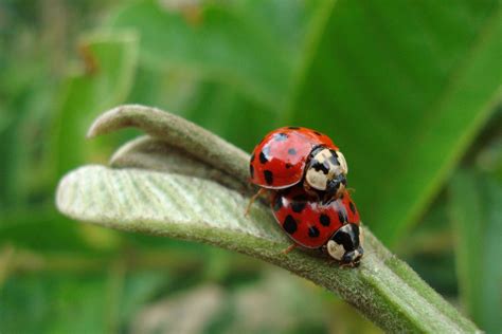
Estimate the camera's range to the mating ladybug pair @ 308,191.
67 millimeters
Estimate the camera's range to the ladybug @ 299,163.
68 millimeters
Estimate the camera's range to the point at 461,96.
81 millimeters
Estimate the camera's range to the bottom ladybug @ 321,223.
65 millimeters
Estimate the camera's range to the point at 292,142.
69 millimeters
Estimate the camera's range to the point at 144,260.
101 millimeters
